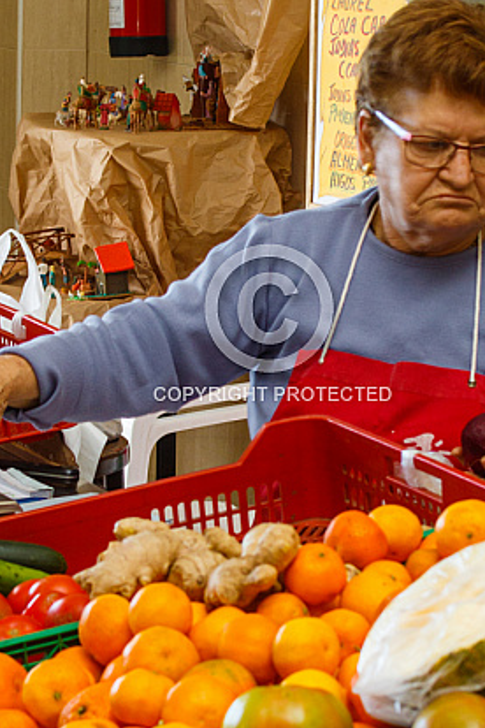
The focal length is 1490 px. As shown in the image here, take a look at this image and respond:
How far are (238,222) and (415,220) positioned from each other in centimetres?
283

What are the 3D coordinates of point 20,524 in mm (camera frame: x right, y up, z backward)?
(-274, -198, -1847)

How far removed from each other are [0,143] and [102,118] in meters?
1.57

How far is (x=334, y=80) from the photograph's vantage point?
400 cm

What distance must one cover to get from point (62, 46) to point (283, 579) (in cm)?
506

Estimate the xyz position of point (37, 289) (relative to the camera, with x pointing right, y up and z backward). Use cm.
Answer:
(-46, 17, -337)

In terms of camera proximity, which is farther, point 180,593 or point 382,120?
point 382,120

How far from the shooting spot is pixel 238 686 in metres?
1.30

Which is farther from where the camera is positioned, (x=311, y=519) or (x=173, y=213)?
(x=173, y=213)

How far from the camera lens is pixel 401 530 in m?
1.64

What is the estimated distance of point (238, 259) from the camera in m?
2.31

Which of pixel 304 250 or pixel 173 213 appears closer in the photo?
pixel 304 250

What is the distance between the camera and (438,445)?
2.18m

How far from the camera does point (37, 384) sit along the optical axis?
2.15m

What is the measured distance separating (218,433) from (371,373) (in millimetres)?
2645

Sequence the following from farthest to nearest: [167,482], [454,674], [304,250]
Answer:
[304,250] > [167,482] > [454,674]

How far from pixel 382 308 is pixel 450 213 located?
0.20 meters

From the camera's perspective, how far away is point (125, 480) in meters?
3.08

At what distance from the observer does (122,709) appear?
1287mm

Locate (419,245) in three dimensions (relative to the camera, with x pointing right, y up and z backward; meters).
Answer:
(0.27, 0.18, -2.24)

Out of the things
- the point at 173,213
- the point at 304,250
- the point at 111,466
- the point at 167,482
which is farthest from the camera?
the point at 173,213

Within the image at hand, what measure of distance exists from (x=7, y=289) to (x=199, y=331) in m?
2.28

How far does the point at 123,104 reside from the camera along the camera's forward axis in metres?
5.03
